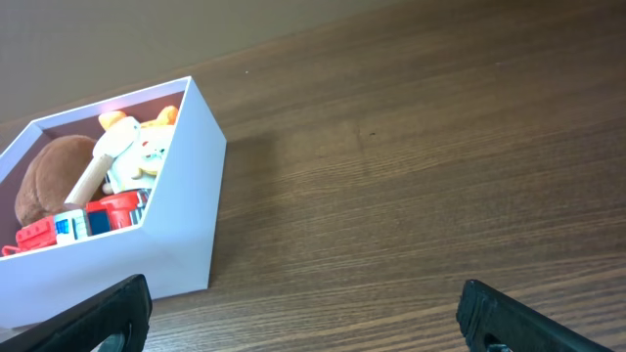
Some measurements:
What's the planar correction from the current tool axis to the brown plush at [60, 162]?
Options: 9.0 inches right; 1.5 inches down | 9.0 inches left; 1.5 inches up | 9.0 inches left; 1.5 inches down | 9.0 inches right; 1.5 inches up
9.0 inches left; 1.5 inches down
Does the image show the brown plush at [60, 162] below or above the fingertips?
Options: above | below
above
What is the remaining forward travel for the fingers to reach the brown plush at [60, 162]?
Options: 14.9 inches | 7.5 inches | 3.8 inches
7.5 inches
